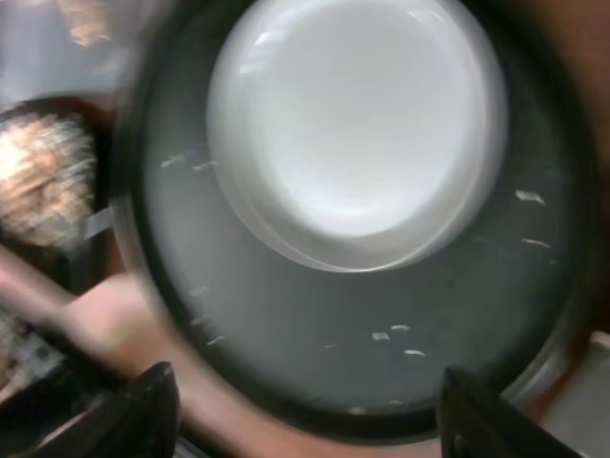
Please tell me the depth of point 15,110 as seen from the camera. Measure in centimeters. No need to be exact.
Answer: About 43 cm from the camera.
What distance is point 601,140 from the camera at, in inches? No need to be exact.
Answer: I'd estimate 9 in.
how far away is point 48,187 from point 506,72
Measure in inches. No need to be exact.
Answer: It's about 17 in.
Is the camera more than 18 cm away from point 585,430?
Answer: yes
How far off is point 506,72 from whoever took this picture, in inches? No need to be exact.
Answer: Close to 9 in.
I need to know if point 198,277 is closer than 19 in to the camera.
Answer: yes
